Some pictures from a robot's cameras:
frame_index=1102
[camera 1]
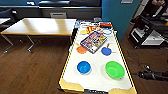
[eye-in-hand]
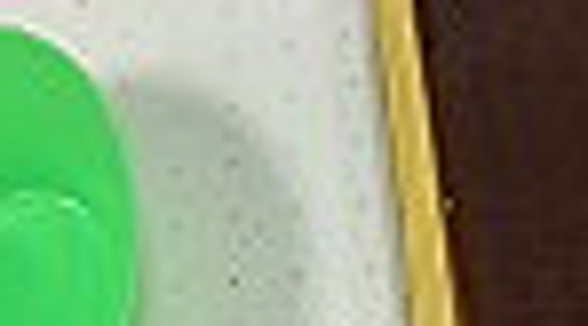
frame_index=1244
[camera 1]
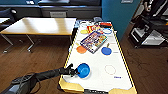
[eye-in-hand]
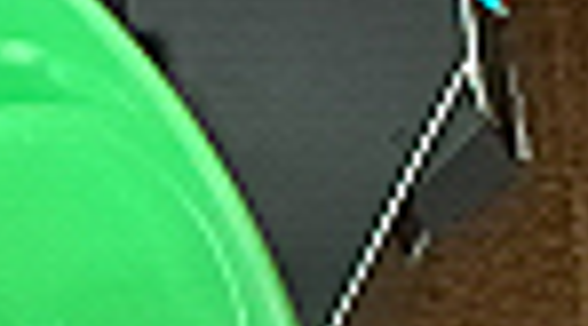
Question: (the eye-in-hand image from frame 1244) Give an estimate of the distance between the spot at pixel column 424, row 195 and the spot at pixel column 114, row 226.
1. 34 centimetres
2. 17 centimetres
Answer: 1

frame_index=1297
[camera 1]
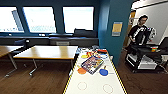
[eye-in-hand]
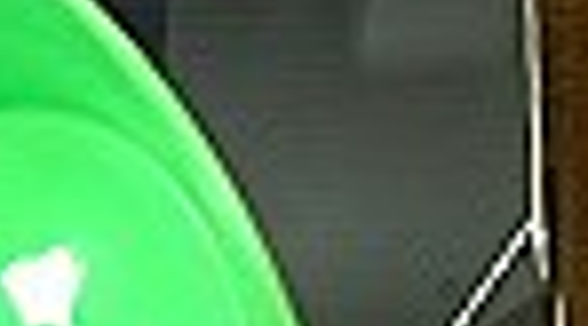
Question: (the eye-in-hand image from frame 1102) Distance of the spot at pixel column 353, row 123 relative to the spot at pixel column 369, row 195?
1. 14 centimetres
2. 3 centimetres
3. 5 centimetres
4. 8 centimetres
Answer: 2

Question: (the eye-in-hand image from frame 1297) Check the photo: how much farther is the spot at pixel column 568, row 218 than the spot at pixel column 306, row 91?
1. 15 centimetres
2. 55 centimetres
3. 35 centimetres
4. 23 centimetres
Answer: 4

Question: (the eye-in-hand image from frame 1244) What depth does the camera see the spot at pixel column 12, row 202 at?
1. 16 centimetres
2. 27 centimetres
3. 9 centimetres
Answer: 1

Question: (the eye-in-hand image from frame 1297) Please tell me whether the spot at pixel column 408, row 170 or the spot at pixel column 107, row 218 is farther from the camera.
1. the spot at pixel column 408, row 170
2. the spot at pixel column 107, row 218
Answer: 1

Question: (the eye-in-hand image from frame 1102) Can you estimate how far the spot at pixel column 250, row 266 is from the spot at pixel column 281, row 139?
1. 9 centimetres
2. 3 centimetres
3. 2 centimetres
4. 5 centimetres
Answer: 4

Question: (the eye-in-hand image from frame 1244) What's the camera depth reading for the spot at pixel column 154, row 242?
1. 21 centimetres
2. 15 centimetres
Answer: 2

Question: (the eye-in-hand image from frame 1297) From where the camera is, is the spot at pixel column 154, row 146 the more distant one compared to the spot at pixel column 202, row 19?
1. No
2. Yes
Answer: 1

